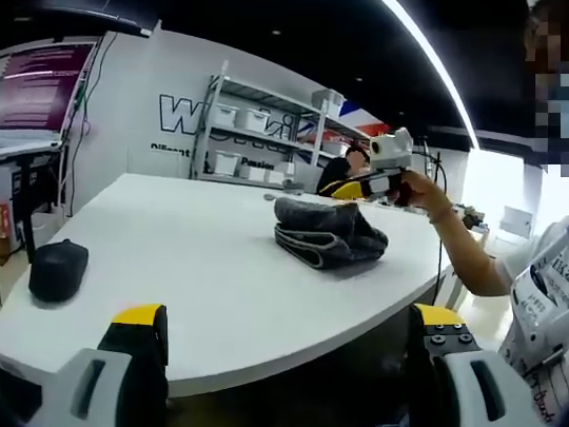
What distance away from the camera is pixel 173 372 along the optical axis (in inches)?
4.12

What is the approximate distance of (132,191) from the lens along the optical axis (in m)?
0.574

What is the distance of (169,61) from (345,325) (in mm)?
3114

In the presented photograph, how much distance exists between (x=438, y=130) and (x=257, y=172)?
5123mm

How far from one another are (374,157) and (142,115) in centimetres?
273.0

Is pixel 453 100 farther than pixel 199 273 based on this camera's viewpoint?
Yes

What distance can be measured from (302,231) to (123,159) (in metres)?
2.630

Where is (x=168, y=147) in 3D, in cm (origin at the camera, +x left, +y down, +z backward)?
(146.0, -80.9, -241.2)

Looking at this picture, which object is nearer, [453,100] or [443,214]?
[443,214]

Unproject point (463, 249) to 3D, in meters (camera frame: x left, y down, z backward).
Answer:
(-0.333, 0.071, -0.313)

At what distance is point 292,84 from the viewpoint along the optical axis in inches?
124.42

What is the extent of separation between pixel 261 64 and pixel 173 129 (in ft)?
5.322

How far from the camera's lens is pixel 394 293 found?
27.3 cm

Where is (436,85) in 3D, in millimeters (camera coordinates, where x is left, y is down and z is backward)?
(-2597, -2178, -2671)

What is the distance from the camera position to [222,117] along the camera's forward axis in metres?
2.226

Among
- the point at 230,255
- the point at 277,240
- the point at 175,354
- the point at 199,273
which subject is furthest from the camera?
the point at 277,240

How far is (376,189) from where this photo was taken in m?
0.337

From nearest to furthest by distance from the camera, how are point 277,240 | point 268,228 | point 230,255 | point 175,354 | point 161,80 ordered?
point 175,354, point 230,255, point 277,240, point 268,228, point 161,80

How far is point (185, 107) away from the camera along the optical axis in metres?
2.394

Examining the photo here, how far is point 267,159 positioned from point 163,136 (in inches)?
61.44

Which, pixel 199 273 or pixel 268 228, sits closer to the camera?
pixel 199 273

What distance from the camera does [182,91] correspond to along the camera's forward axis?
7.548 ft

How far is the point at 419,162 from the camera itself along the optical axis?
496.6 centimetres
